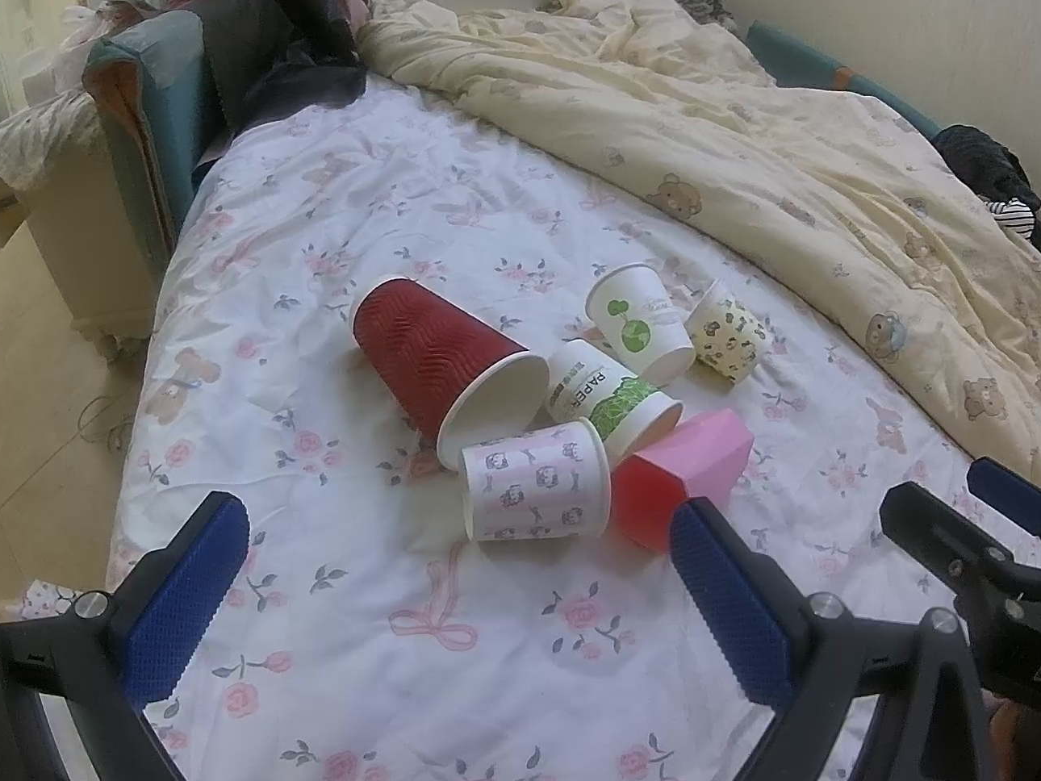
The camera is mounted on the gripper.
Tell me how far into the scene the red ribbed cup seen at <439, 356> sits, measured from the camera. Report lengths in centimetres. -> Approx. 27.8cm.
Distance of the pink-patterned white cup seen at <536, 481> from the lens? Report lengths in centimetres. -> Approx. 24.1cm.
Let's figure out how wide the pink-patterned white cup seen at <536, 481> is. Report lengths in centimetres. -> Approx. 7.4cm.
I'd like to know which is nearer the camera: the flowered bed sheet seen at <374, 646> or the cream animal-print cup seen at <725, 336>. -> The flowered bed sheet.
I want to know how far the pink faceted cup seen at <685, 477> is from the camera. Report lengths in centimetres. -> Approx. 24.3cm.
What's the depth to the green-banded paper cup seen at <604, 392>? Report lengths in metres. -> Approx. 0.289m.
